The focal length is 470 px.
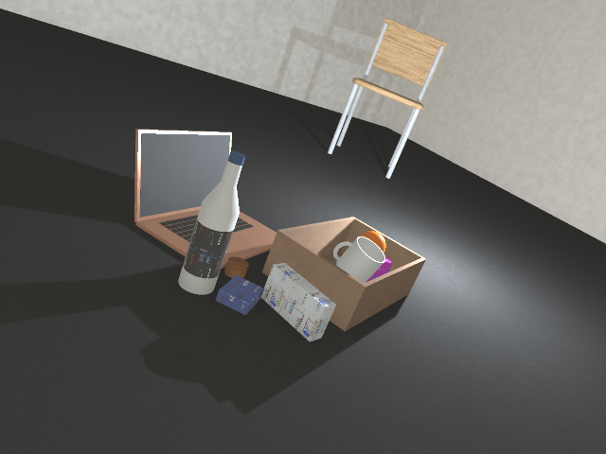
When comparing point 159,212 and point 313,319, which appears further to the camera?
point 159,212

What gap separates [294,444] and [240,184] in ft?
3.744

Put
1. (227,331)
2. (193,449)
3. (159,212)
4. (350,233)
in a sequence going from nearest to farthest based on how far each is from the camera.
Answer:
(193,449), (227,331), (159,212), (350,233)

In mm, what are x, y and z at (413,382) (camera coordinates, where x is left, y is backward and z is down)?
(-228, -966, 322)

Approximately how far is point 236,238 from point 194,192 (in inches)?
7.31

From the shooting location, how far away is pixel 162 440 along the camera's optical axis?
0.647 metres

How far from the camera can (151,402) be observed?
69.9cm

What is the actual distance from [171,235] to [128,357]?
1.458ft

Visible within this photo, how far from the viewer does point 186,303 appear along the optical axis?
951mm

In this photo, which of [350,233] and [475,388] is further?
[350,233]

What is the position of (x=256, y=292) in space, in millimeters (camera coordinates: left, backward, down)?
(100, -1021, 141)

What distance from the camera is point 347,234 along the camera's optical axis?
1444 mm

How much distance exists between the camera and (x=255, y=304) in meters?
1.025

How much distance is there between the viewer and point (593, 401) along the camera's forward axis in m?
1.158

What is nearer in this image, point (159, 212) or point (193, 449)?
point (193, 449)

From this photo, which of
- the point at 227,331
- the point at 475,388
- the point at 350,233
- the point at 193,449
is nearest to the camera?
the point at 193,449

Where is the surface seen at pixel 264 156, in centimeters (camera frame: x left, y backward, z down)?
(17.8, -222.3, -33.0)

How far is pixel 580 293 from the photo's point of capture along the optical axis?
2021mm

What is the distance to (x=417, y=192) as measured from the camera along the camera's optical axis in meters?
2.736

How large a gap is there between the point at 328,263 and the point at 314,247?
25.3cm

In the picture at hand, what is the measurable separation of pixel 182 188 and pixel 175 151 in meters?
0.103

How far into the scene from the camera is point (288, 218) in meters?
1.590

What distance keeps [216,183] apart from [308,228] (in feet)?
1.139
